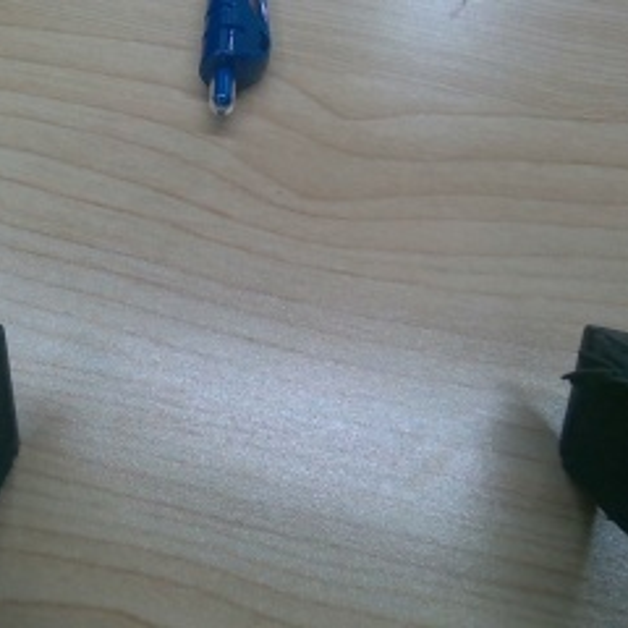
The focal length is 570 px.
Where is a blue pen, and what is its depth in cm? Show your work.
Location: (236, 30)
Edges: (202, 57), (268, 57)
Size in the image = 268 - 202 = 66 px
Physical size ≈ 1.5 cm
Depth = focal length · physical size / size in the image = 570 · 1.5 / 66 = 13.0 cm
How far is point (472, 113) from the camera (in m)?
0.133
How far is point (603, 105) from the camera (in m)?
0.134
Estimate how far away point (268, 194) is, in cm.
12.2
